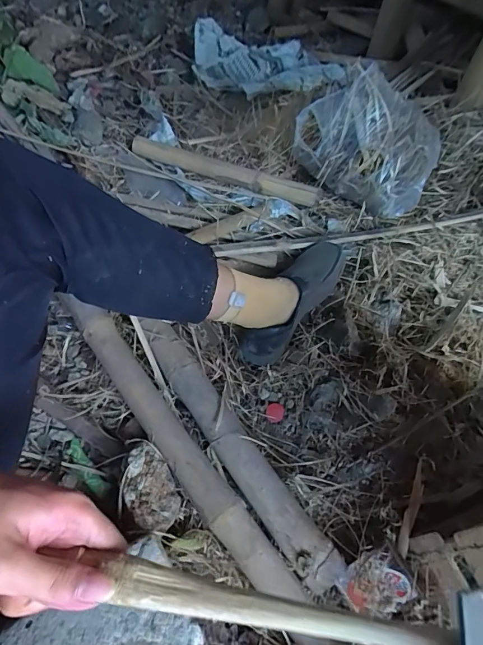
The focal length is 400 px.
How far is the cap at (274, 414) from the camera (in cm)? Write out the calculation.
Edge pixels: (274, 402), (274, 423)
Real span ≈ 3.3 cm
Span in pixels = 423 - 402 = 21 px
Depth = focal length × real span / span in pixels = 400 × 3.3 / 21 = 62.9 cm
